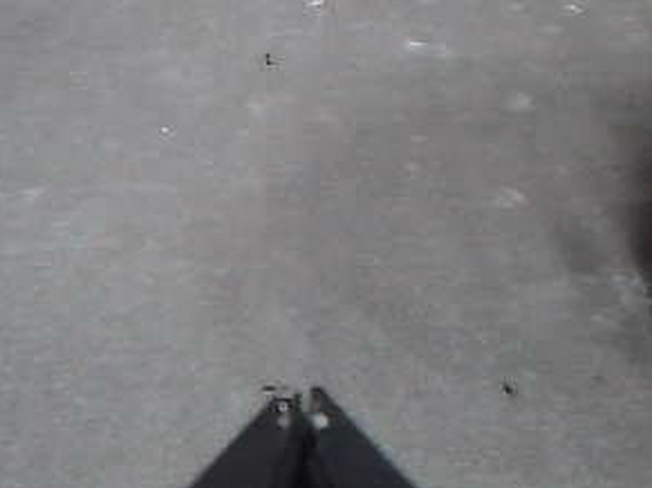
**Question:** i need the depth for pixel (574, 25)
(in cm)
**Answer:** Approximately 54.0 cm

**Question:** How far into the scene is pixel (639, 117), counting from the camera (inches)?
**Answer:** Approximately 17.7 in

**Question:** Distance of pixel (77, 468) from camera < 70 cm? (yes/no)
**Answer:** Yes

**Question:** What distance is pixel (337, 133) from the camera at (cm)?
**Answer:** Approximately 44.7 cm

